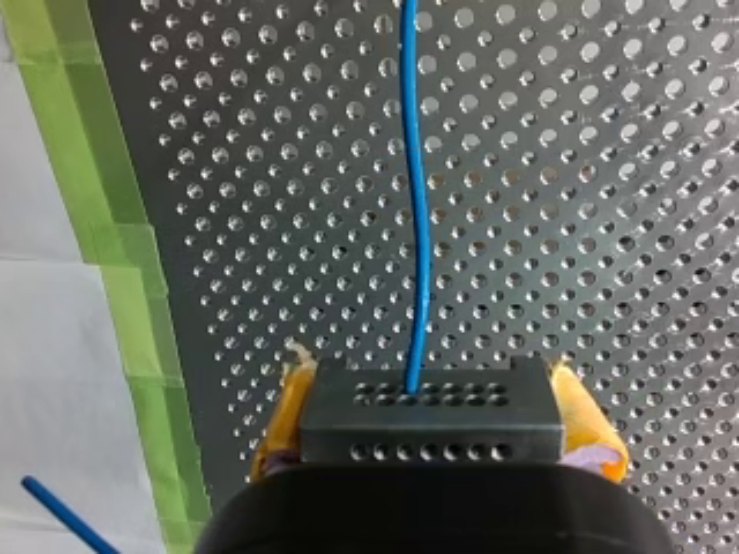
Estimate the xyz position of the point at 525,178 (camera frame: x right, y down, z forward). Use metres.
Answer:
(0.083, -0.052, 0.365)

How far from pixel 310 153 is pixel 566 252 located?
151mm

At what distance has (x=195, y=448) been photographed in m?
0.494

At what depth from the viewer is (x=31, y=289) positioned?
18.35 inches

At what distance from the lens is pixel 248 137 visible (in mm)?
388

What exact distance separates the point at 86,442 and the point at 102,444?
0.013 m

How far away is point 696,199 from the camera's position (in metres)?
0.351

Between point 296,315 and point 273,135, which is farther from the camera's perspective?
point 296,315

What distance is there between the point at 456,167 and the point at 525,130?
1.61 inches

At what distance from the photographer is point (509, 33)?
33.8cm

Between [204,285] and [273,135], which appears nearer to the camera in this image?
[273,135]

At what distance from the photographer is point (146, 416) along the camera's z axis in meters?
0.490

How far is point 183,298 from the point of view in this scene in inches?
17.41

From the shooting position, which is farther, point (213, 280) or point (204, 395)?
point (204, 395)

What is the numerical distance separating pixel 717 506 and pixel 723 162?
229mm

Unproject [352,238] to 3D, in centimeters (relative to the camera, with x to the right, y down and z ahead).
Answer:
(-1.0, -2.2, 40.2)

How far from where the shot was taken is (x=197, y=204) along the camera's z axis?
0.412 m
